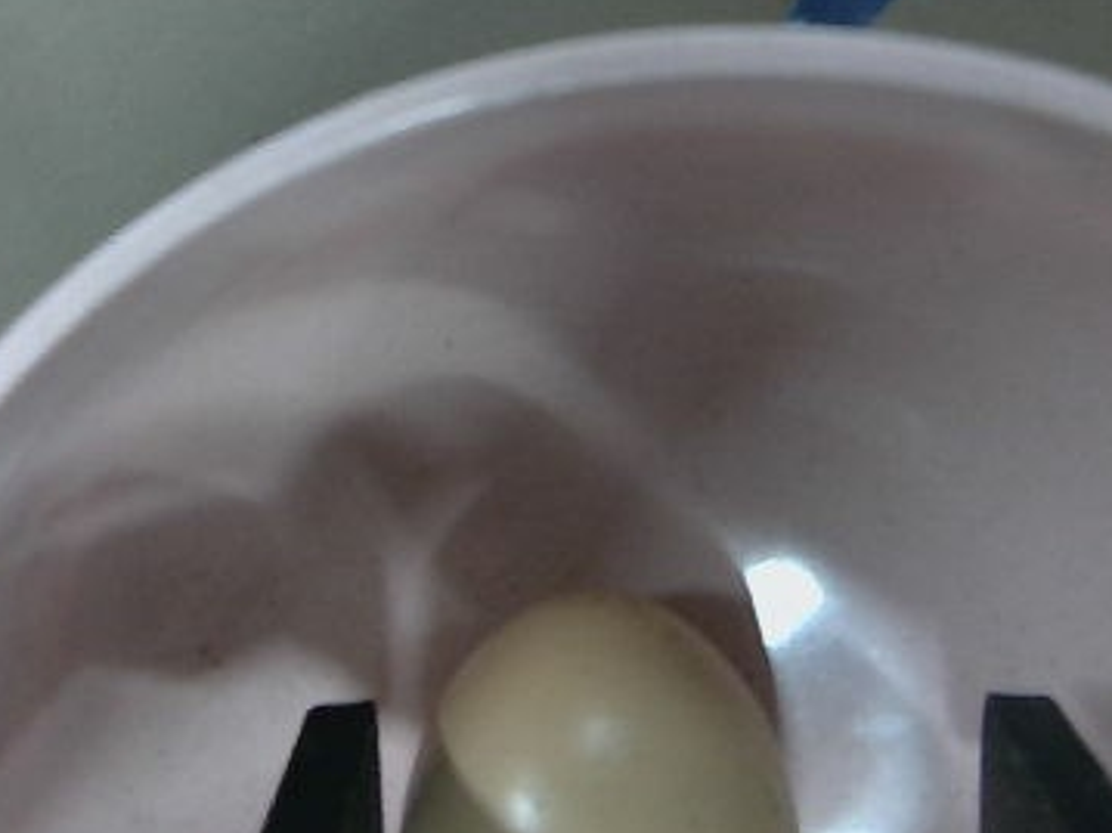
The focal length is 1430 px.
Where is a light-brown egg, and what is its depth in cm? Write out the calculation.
Location: (593, 828)
Endpoints: (410, 795), (788, 795)
Size in pixels = 788 - 410 = 378 px
Physical size: about 3.8 cm
Distance = focal length * physical size / size in pixels = 1430 * 3.8 / 378 = 14.4 cm
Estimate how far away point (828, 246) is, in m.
0.143
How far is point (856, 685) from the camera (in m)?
0.166
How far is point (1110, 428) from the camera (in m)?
0.144
